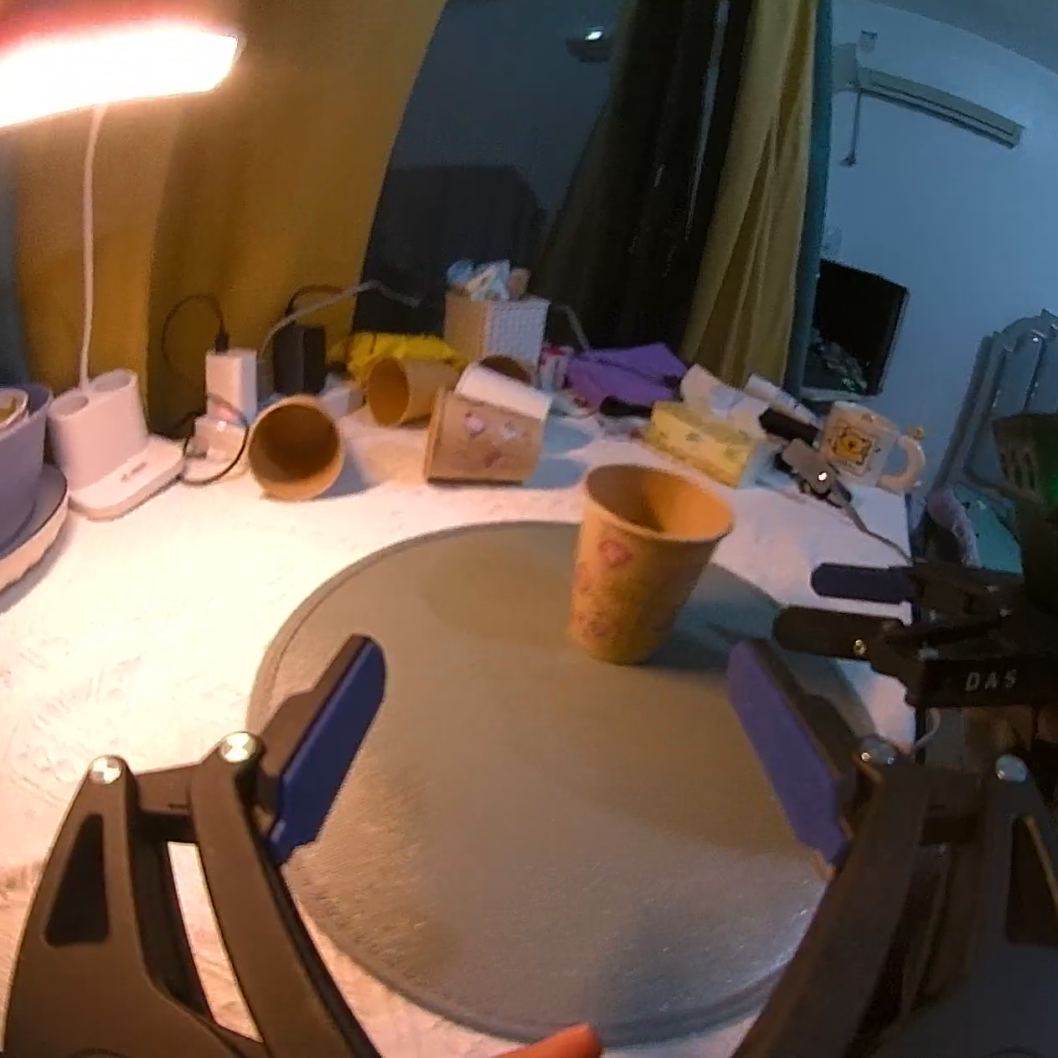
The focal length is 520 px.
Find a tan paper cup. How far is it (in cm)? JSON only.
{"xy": [641, 565], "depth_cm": 21.4}
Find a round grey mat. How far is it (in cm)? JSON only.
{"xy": [523, 849], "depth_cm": 15.7}
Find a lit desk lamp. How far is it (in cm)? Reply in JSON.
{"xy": [113, 447], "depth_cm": 28.4}
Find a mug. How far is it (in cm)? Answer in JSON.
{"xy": [867, 447], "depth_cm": 54.1}
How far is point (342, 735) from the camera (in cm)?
8.7
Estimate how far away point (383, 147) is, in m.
0.392
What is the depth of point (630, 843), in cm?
16.4
